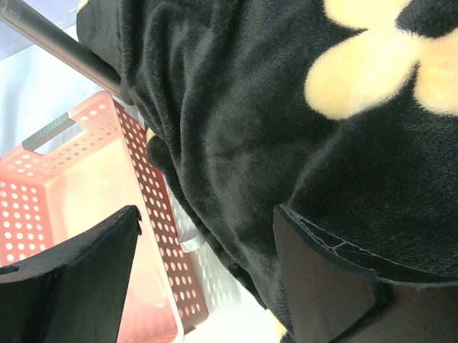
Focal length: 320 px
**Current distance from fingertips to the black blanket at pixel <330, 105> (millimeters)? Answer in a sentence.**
The black blanket at pixel <330, 105> is located 78 mm from the end effector's fingertips.

